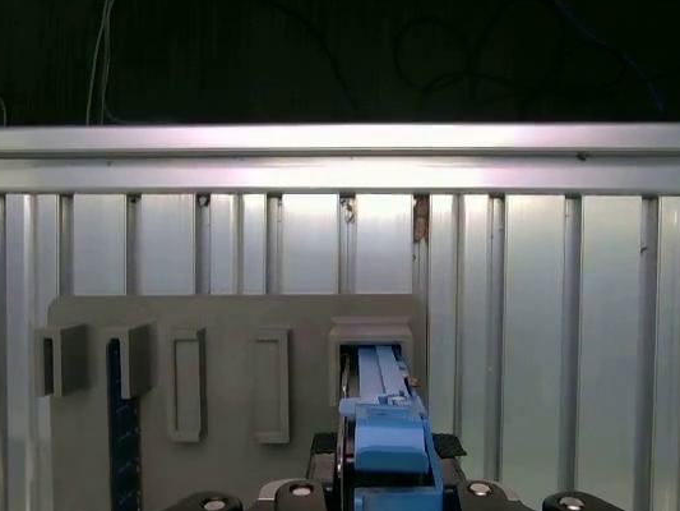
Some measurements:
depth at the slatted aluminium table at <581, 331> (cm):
26.6
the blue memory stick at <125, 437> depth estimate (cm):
26.5
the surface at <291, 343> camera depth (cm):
26.6
